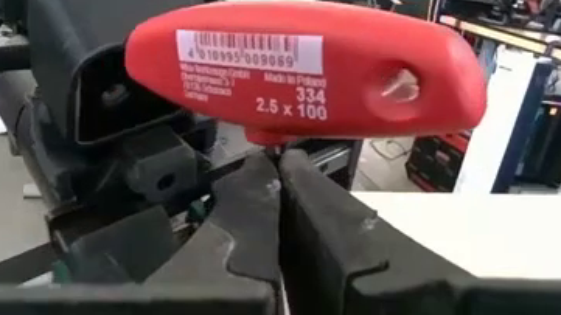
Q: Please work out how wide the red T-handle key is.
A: 0.025m wide.
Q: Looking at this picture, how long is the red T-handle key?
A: I'd put the red T-handle key at 0.070m.
